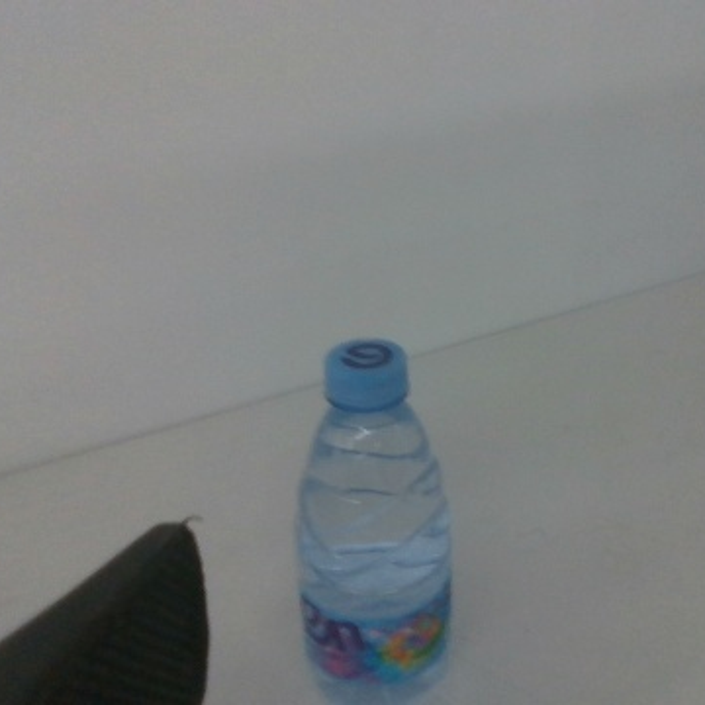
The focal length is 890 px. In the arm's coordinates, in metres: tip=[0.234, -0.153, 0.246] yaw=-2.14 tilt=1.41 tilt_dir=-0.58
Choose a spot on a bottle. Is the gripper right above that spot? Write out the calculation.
Bottle: at (376, 531)
Spot straight below the gripper: below the picture
Error right in the picture ≈ -0.025 m
Error up in the picture ≈ 0.167 m
Picture right, in the arm's axes = (cos(yaw), sin(yaw)) = (cos(-2.14), sin(-2.14)) = (-0.539, -0.842)
Picture up, in the arm's axes = (-sin(yaw), cos(yaw)) = (0.842, -0.539)
Move = error right × picture right + error up × picture up = -0.025 × (-0.539, -0.842) + 0.167 × (0.842, -0.539) = (0.154, -0.069) m
Goal = tip + move = (0.234, -0.153) + (0.154, -0.069) = (0.388, -0.222) m
Length of the move = √(0.154² + (-0.069)²) = 0.169 m
Lined up (within 0.02 m)? 0.169 ≥ 0.02, so no
